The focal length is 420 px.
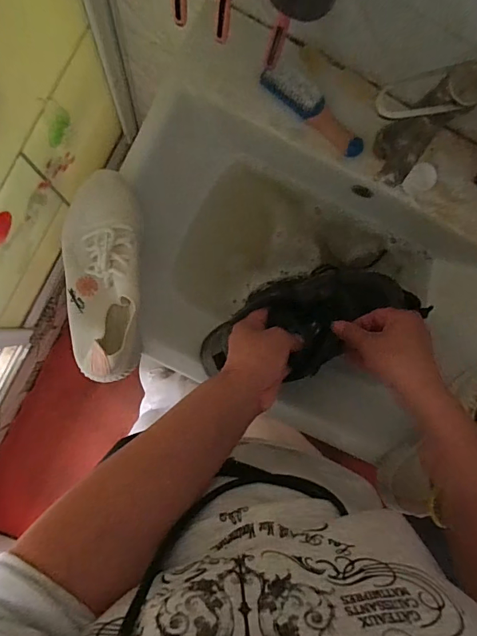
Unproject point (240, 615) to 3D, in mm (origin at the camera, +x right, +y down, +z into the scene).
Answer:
(1, 142, 201)

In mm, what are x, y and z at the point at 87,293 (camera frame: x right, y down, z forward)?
(-180, -30, 504)

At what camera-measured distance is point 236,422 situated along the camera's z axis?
0.377 m

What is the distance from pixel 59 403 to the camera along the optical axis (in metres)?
1.353

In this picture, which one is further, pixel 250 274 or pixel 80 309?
pixel 250 274

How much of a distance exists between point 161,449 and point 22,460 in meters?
1.269

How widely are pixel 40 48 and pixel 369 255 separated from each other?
1.872ft

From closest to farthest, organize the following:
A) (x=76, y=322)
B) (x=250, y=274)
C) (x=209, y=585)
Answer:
1. (x=209, y=585)
2. (x=76, y=322)
3. (x=250, y=274)

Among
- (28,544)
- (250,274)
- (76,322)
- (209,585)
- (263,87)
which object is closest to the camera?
(209,585)

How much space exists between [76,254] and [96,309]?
0.229ft

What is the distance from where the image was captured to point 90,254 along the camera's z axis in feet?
1.678

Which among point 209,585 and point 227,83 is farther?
point 227,83

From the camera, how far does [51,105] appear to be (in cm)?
67.8

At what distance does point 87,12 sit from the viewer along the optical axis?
639 millimetres

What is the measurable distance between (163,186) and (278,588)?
55.4cm

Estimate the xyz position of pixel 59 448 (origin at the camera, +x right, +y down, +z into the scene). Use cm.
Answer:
(-58.1, 42.3, 136.6)

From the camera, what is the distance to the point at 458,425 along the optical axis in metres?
0.351

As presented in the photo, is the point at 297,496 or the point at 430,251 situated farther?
the point at 430,251

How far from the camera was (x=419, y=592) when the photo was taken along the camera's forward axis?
220 millimetres

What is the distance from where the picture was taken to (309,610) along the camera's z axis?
0.683 ft

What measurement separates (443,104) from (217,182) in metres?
0.330

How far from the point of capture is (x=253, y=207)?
2.162 ft

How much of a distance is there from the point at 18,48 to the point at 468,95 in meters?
0.540
